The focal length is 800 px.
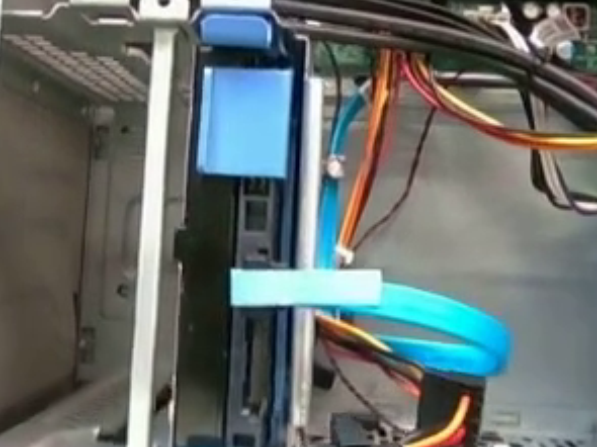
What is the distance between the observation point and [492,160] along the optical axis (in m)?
0.349

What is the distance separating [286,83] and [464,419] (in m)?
0.095

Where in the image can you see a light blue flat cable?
(440, 326)

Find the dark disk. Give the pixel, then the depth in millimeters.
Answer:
[207,336], 198 millimeters

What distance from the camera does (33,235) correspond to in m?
0.286

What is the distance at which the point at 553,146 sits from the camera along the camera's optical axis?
24.8 cm

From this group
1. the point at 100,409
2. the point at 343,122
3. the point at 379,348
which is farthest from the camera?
the point at 343,122

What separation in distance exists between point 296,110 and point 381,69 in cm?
8.0

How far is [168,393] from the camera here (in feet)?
0.669

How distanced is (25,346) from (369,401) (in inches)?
5.72

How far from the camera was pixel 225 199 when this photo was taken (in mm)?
198

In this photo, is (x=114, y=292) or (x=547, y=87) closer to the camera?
(x=547, y=87)

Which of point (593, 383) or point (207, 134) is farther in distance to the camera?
point (593, 383)

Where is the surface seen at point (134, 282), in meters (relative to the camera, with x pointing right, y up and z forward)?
(-0.071, -0.025, 0.350)

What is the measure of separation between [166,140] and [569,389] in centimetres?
22.7

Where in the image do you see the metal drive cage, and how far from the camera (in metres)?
(156,255), 0.198 metres

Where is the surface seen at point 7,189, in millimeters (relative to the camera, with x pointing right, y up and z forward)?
(-95, 11, 261)

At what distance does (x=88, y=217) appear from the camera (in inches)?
13.78

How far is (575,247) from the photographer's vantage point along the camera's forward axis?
34.6 centimetres

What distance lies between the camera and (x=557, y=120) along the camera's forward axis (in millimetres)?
288
